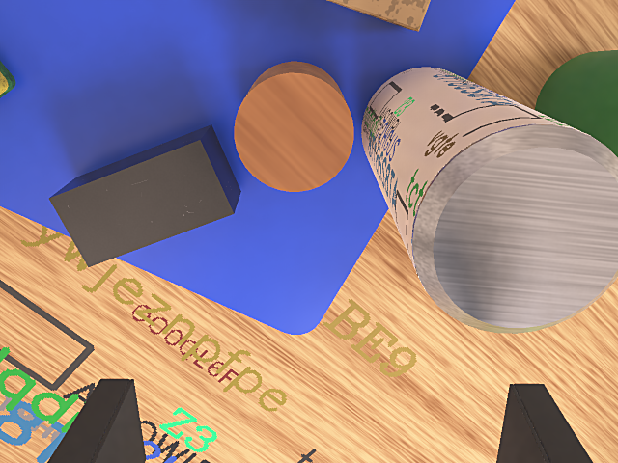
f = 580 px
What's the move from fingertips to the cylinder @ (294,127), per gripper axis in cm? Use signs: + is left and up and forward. (1.0, 4.2, 10.7)
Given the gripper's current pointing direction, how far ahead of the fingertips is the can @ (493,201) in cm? 1.9
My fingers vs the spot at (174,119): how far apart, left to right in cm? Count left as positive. 6.5
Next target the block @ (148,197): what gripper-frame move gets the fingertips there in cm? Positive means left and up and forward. (7.1, 1.0, 11.7)
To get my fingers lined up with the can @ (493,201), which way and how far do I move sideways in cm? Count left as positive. -3.8
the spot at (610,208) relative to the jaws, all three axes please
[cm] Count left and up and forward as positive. (-6.5, 4.5, 2.0)
